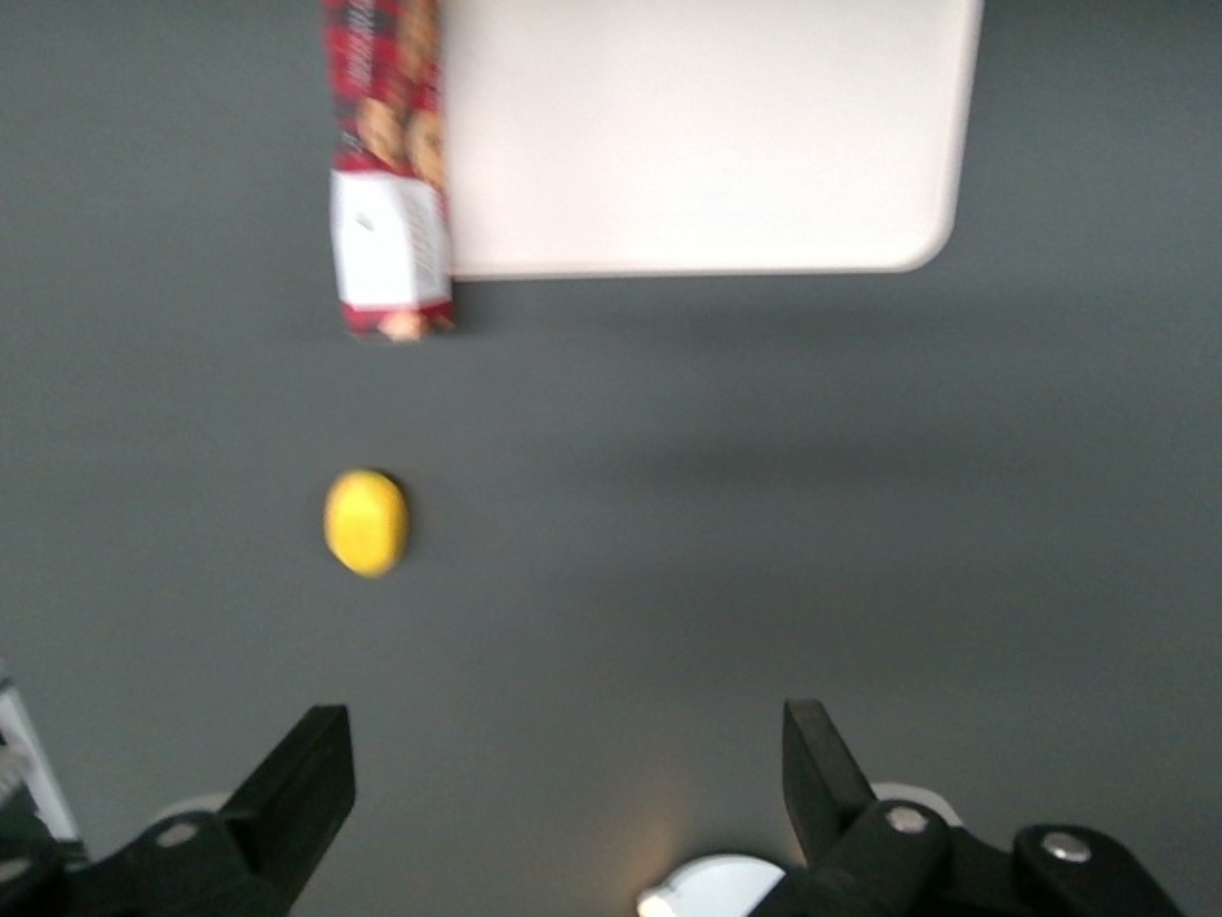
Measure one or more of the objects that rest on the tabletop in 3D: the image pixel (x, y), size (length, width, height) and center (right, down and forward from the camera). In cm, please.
- yellow lemon: [365, 511], [8.2, 6.4, 2.3], [-19.1, 4.9, 58.9] cm

